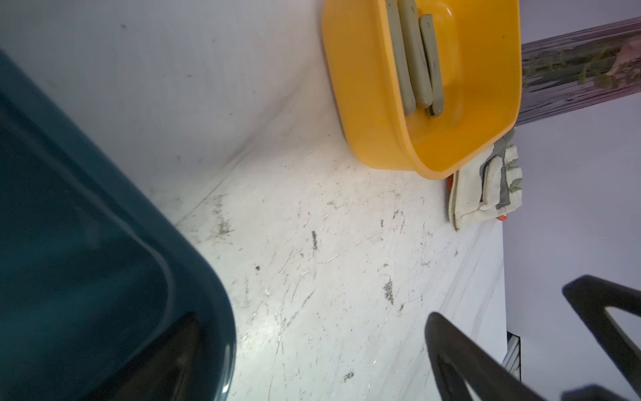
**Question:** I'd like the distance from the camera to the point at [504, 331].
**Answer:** Around 47.5 cm.

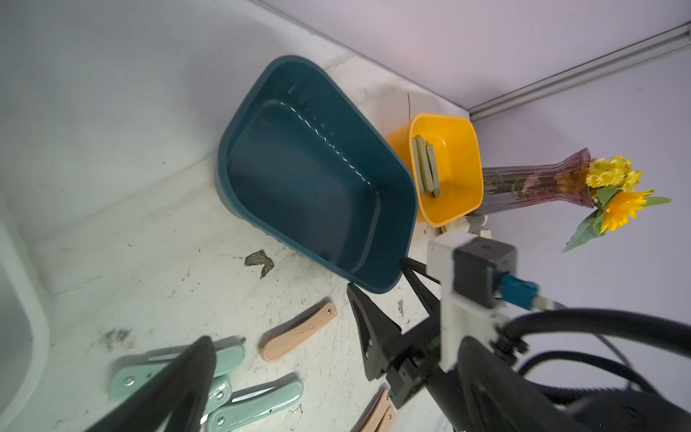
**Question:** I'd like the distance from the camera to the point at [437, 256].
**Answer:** Around 17.3 cm.

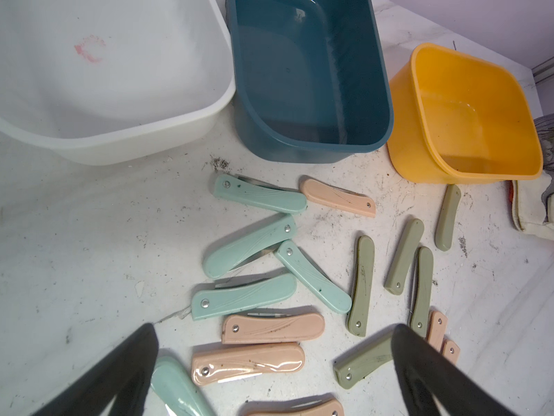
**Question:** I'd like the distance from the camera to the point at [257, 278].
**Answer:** Around 22.4 cm.

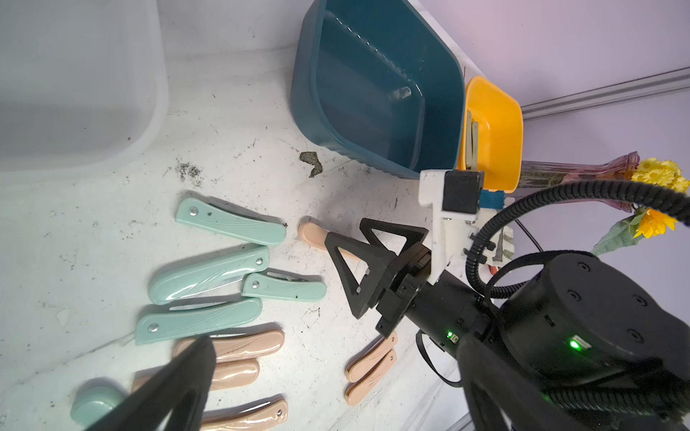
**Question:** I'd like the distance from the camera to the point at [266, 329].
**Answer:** Around 25.3 cm.

